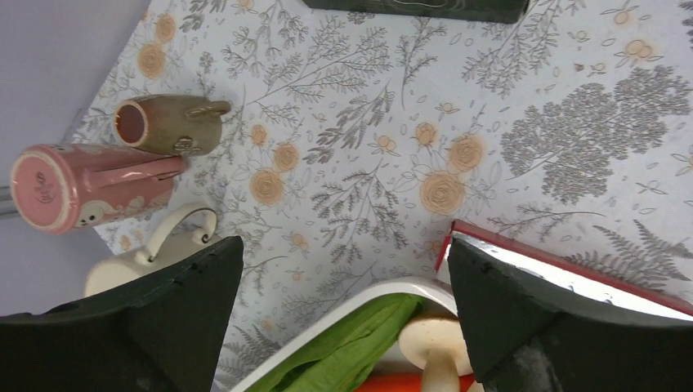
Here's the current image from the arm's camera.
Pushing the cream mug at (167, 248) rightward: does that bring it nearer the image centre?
Yes
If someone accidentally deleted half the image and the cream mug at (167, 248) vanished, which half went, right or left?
Left
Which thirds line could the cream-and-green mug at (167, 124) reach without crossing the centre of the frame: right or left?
Left
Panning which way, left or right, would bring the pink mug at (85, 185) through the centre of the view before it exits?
Left
